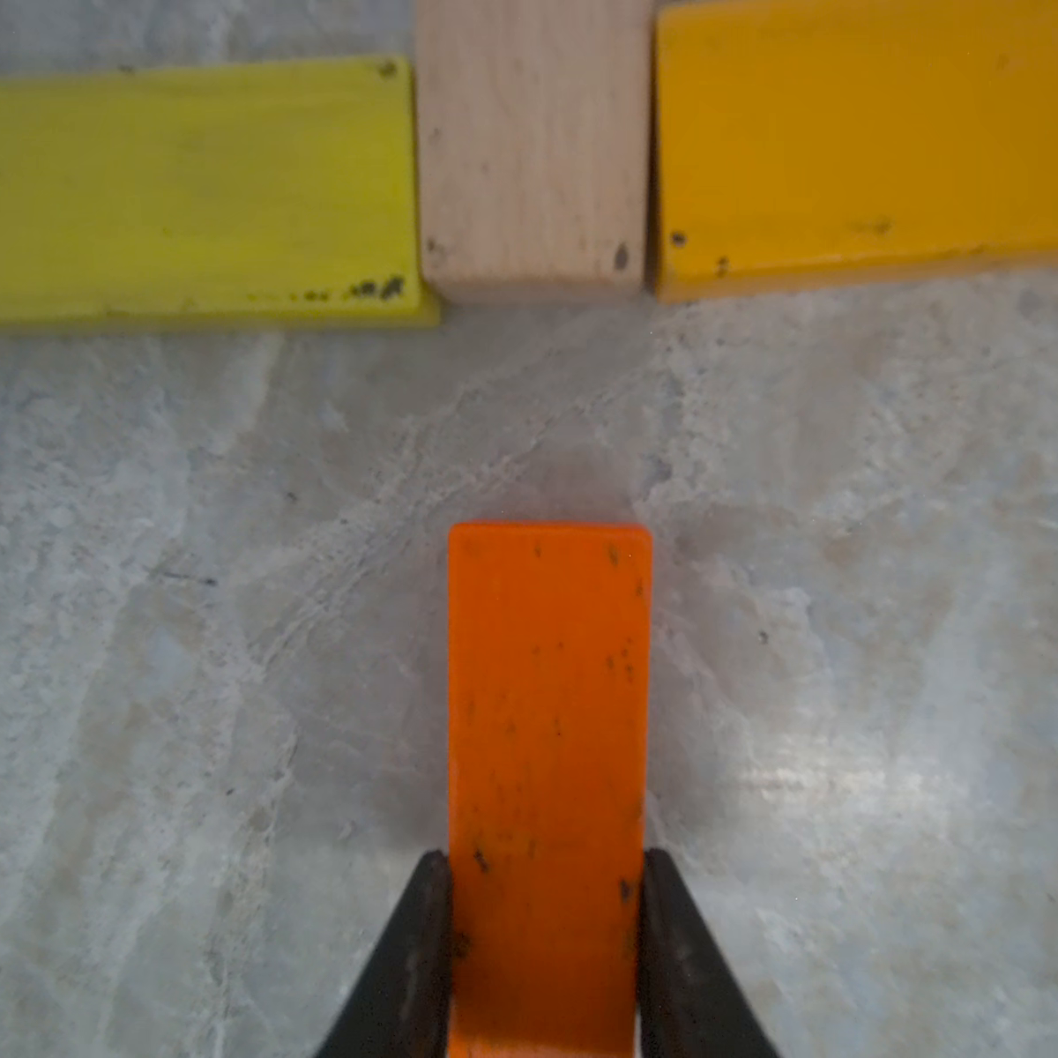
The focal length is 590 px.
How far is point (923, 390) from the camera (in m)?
0.09
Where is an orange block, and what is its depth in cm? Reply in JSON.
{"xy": [546, 733], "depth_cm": 8.3}
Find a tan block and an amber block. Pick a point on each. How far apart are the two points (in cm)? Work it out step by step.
Tan block: at (531, 145), depth ≈ 7.4 cm
Amber block: at (995, 145), depth ≈ 7.0 cm
Offset in the image plane ≈ 5.5 cm
Depth offset = 7.4 − 7.0 = 0.4 cm
Straight-line distance = √(offset in the image plane² + depth offset²) = √(5.5² + 0.4²) = 5.5 cm
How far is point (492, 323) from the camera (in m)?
0.09
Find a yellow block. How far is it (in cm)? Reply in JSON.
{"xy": [104, 191], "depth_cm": 8.0}
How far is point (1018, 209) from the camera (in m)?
0.07
